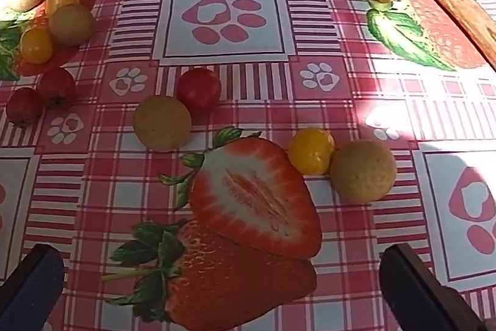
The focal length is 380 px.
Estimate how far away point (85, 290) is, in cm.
13.5
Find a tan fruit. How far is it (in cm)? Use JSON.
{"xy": [363, 168], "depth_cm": 13.5}
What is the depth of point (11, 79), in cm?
19.5
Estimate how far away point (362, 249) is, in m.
0.139
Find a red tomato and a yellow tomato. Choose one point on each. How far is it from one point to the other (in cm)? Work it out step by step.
Red tomato: pixel (197, 89), depth ~ 16.3 cm
Yellow tomato: pixel (312, 146), depth ~ 14.5 cm
Offset across the image ~ 5.3 cm
Depth offset = 16.3 - 14.5 = 1.8 cm
Straight-line distance = sqrt(offset across the image**2 + depth offset**2) = sqrt(5.3**2 + 1.8**2) = 5.6 cm
